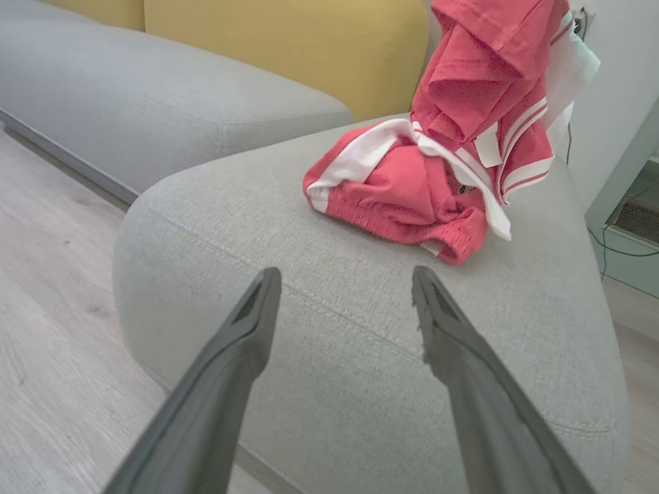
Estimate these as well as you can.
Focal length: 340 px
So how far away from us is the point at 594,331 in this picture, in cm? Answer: 28.8 cm
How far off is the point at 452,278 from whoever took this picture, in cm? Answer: 30.0 cm
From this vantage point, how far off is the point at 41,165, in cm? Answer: 102.2 cm
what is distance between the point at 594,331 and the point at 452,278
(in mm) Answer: 141 mm
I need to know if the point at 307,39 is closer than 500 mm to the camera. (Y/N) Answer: N
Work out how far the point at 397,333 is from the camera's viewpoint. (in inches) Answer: 10.4 in
